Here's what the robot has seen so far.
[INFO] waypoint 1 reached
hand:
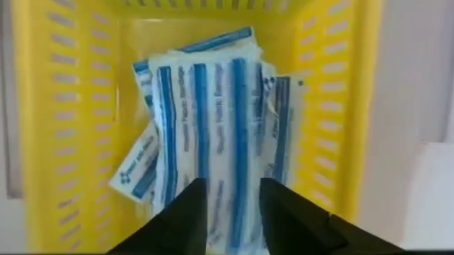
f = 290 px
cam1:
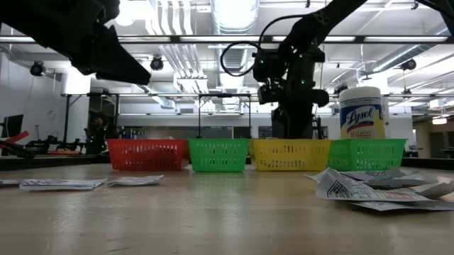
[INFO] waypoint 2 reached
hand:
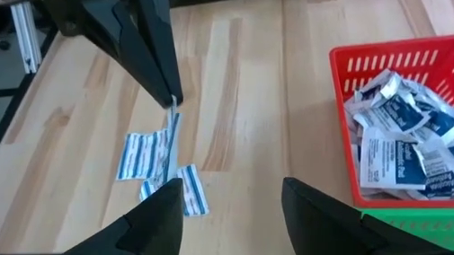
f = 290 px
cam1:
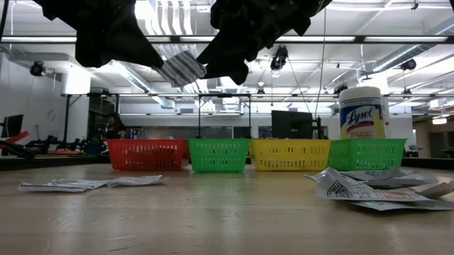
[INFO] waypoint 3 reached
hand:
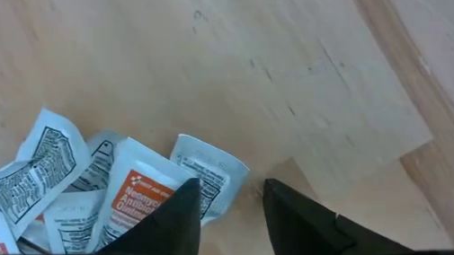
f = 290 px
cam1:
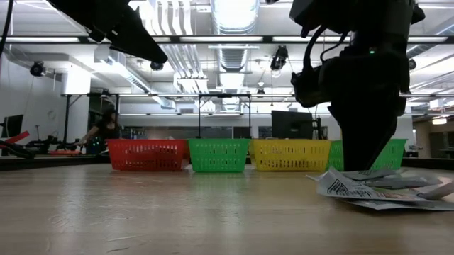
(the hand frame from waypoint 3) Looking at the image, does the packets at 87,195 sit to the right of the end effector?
no
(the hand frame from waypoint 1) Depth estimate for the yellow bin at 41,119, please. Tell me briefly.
Estimated at 10.0cm.
